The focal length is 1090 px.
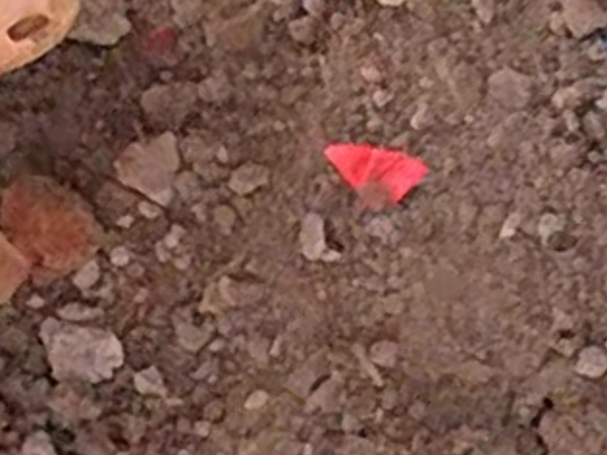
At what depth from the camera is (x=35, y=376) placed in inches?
18.44

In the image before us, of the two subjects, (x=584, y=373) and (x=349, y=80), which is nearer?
(x=584, y=373)

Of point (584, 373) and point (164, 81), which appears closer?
point (584, 373)

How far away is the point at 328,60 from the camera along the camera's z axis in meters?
0.51

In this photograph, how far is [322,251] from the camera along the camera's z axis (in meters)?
0.48

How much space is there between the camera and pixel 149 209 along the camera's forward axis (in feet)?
1.61

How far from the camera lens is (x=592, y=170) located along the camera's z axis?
1.549 ft

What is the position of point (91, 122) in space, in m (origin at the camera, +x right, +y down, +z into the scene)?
(-0.096, -0.048, 0.499)

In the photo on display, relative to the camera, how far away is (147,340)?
1.551 feet

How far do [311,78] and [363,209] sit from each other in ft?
0.23

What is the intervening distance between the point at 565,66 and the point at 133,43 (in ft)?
0.66

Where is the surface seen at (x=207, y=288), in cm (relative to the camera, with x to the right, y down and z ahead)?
(-4.1, 2.6, 47.4)

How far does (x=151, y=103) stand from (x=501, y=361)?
7.73 inches

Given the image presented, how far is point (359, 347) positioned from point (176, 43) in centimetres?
16.8

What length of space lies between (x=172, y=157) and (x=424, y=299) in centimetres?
13.1

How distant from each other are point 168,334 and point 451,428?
0.13 m

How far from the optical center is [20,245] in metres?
0.49

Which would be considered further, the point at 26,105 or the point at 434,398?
the point at 26,105

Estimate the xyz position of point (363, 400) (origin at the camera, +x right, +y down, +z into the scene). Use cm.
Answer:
(2.5, 7.1, 45.5)

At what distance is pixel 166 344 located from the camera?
47.1 centimetres

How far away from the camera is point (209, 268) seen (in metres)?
0.48
